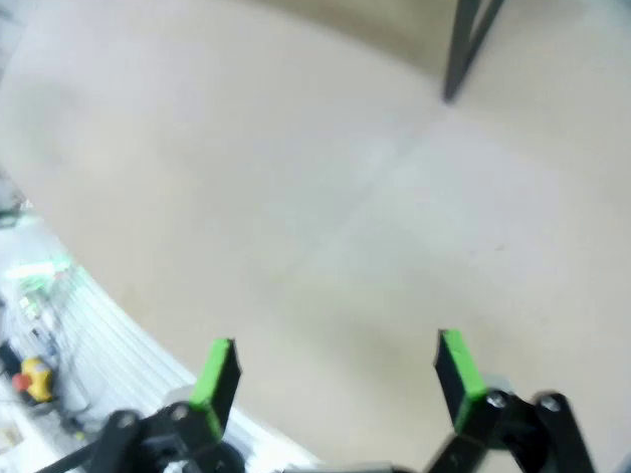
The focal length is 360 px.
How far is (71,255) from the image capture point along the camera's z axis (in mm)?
424

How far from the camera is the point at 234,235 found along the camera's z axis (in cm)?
35.5

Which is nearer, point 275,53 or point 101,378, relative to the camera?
point 275,53

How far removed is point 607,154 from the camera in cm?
25.8

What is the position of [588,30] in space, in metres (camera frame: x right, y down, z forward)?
(0.283, -0.217, 0.254)

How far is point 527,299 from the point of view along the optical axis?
285 mm

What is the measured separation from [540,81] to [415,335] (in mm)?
270

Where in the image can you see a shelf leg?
(469,43)

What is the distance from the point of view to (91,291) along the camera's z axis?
0.599m

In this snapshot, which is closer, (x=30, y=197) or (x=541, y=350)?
(x=541, y=350)

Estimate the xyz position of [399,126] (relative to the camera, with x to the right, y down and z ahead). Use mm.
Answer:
(76, -100, 310)

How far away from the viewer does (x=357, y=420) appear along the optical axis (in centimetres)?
32.9

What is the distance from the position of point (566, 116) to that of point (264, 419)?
435 millimetres

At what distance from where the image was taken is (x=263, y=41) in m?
0.338

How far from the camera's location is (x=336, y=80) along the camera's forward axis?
0.322 m

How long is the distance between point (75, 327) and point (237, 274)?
1.674 ft

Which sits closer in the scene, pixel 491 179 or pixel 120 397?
pixel 491 179

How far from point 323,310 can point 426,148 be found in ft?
0.582
